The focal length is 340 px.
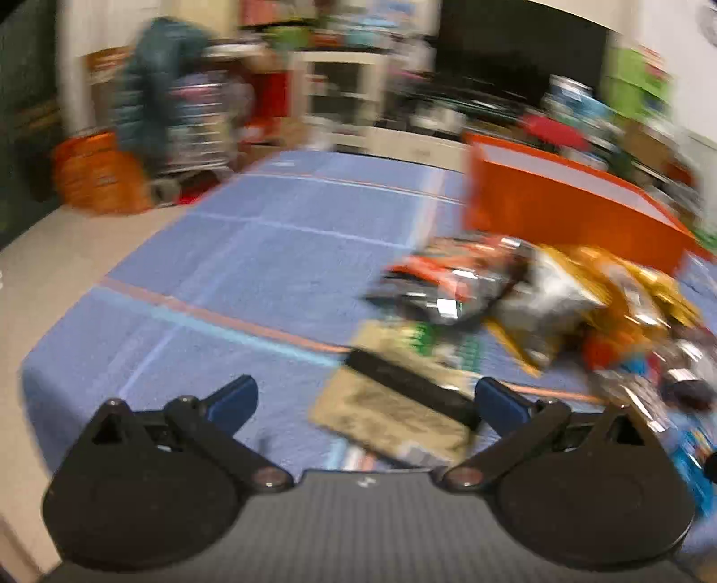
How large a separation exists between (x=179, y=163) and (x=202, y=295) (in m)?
1.29

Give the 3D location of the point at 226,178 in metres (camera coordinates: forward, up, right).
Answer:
(1.382, 0.553, -0.668)

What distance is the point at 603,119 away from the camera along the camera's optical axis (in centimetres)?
119.5

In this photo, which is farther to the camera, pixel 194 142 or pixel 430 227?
pixel 194 142

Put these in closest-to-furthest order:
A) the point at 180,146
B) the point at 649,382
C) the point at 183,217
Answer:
the point at 649,382 < the point at 183,217 < the point at 180,146

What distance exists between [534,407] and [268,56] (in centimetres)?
184.2

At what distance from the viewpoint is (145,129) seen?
99.7 cm

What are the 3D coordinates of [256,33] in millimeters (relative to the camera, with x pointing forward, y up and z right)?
(1584, 1727, -739)

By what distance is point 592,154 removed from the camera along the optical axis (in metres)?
1.26

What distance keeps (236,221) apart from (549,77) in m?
1.81

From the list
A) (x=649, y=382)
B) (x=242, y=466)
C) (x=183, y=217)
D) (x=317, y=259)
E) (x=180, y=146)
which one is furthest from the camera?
(x=180, y=146)

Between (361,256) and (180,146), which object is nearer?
(361,256)

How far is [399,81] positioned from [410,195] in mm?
1383

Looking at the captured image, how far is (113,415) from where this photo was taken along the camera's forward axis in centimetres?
7.1

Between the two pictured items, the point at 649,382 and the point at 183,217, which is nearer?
the point at 649,382

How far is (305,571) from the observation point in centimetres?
3.9

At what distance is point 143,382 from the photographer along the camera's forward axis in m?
0.18

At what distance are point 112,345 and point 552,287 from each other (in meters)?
0.32

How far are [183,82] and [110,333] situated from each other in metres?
1.30

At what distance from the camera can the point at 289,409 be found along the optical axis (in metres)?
0.18

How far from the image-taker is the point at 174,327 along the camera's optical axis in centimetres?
22.3

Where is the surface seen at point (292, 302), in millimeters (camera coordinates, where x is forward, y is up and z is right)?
(258, -3, -61)

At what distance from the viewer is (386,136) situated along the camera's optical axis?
151.6 centimetres
